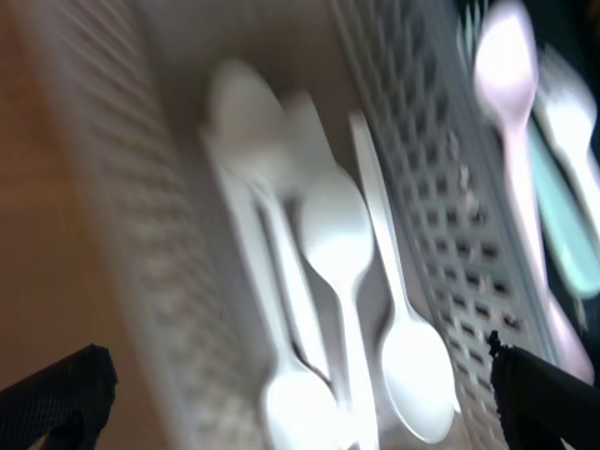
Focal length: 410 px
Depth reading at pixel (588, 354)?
220 mm

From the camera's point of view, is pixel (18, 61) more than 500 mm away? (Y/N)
N

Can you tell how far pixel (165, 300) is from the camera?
149 mm

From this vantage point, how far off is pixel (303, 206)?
217 mm

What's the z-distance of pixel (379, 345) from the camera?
221 mm

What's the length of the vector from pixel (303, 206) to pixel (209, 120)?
67 mm

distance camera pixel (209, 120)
213 mm

